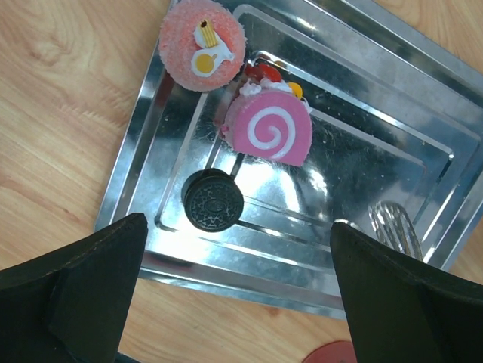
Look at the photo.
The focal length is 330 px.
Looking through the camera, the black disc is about 25.0 centimetres away.
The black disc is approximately 4.4 centimetres in width.
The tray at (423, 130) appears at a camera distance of 29.1 centimetres.
